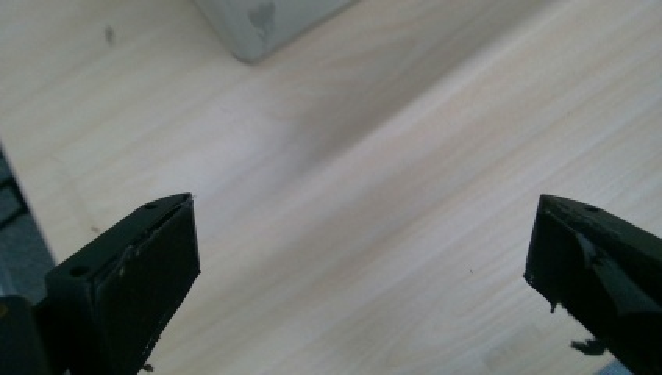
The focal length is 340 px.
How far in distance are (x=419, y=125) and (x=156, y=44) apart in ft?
0.686

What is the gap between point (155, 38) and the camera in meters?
0.262

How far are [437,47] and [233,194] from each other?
0.590 feet

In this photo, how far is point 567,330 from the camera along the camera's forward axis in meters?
0.205

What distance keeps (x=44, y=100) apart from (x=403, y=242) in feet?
0.949

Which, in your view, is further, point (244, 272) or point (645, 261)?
point (244, 272)

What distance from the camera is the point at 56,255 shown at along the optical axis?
0.235 m

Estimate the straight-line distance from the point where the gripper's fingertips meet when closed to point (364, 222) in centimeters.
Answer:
11.3

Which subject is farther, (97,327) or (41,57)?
(41,57)

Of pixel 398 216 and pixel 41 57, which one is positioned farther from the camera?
pixel 41 57

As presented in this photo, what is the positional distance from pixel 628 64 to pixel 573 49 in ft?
0.120

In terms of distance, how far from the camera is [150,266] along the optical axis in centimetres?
7.0

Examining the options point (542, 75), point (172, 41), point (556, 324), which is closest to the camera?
point (556, 324)

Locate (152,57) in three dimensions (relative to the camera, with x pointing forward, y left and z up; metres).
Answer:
(0.259, 0.138, 0.101)

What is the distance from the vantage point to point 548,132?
0.748 feet

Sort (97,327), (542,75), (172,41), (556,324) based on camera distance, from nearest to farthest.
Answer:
1. (97,327)
2. (556,324)
3. (542,75)
4. (172,41)

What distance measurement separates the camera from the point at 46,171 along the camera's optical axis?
0.248 meters

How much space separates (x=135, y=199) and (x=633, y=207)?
0.334 meters

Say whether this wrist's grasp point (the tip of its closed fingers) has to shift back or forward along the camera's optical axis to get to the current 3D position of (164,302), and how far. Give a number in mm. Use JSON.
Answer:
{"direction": "back", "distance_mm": 38}

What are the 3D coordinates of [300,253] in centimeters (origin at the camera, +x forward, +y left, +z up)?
(22.4, 2.0, -4.4)

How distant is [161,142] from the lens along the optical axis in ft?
0.806

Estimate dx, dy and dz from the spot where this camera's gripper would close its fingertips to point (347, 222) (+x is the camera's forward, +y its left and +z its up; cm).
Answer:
(11.2, -0.1, -1.6)

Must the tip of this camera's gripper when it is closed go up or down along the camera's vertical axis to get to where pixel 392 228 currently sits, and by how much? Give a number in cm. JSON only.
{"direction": "down", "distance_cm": 2.0}

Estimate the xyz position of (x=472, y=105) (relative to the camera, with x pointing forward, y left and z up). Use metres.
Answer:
(0.235, -0.098, 0.057)

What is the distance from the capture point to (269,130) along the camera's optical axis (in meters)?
0.242

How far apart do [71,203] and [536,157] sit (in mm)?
326

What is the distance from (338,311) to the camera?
216 mm
